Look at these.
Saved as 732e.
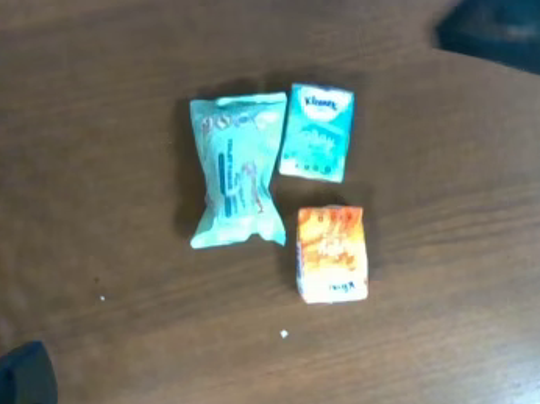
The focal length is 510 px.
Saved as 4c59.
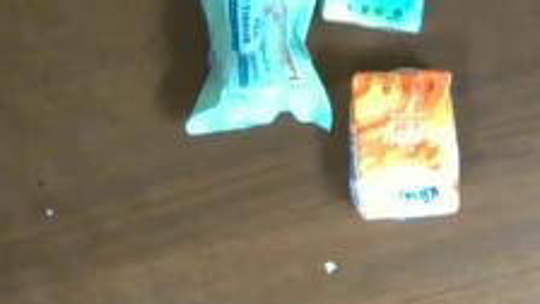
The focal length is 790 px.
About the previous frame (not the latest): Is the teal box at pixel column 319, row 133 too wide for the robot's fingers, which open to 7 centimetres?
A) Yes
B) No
B
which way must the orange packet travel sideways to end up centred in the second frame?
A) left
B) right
A
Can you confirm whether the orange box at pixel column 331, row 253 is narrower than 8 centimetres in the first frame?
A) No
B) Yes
B
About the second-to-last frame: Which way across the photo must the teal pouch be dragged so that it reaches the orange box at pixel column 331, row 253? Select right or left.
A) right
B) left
A
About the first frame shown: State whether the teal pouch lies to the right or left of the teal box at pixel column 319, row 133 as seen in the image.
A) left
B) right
A
